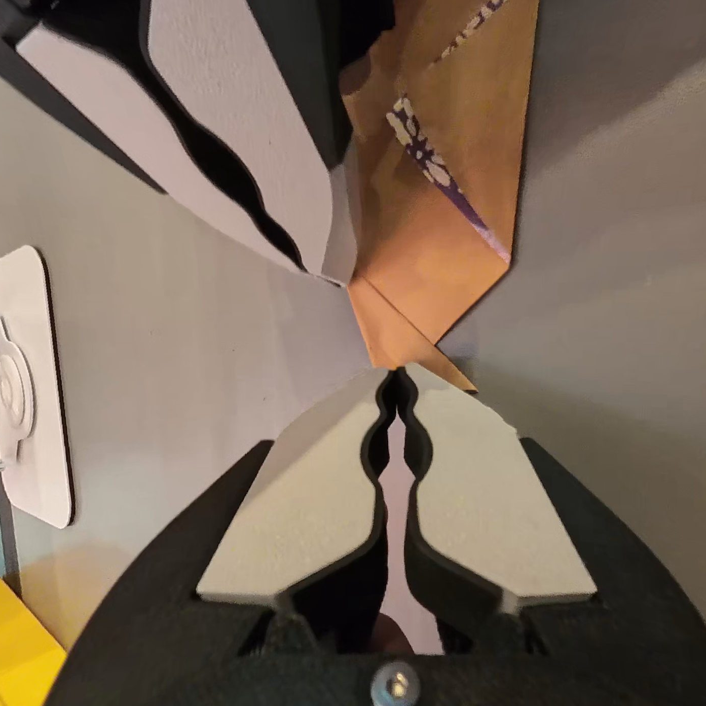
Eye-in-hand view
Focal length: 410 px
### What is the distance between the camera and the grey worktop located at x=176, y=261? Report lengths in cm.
Approx. 23.6 centimeters.

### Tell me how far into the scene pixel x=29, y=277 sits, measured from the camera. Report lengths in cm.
Approx. 36.3 centimeters.

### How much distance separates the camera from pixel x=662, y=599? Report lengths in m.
Approx. 0.053 meters.

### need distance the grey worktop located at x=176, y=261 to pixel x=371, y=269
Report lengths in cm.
Approx. 13.1 centimeters.

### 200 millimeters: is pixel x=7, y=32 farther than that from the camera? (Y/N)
N.

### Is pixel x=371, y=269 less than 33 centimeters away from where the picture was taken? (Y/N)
Y.

